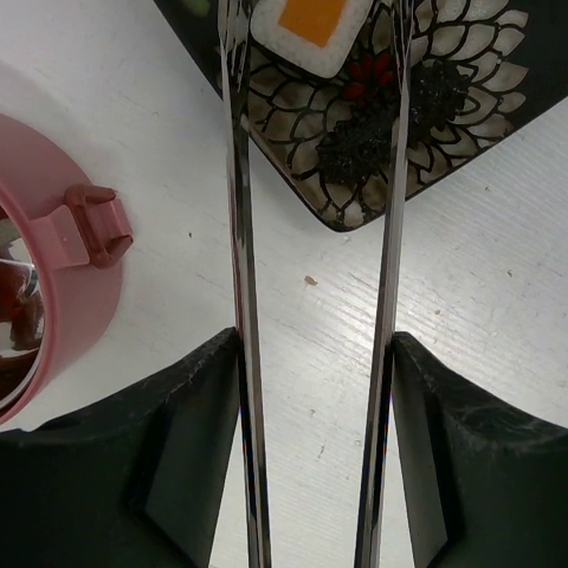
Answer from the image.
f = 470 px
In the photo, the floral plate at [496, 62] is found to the right of the gripper.
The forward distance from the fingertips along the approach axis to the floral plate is one hundred twenty-seven millimetres.
